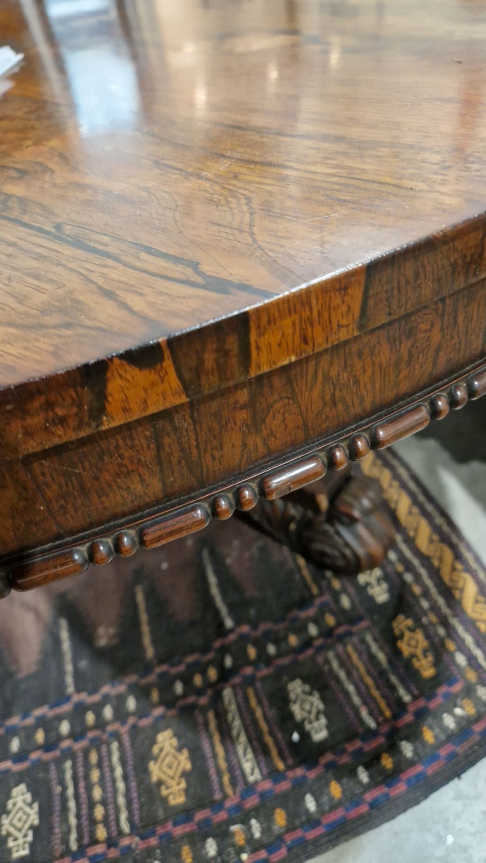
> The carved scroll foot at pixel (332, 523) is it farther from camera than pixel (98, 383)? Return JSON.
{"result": true}
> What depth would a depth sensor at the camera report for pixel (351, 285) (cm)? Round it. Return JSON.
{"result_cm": 57}
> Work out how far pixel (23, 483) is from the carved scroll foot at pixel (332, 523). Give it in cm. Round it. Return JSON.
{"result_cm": 60}
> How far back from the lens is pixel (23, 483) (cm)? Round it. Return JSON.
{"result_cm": 57}
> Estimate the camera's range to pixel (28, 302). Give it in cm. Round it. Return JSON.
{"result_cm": 58}
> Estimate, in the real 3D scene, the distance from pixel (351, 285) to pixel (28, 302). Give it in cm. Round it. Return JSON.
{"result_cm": 23}
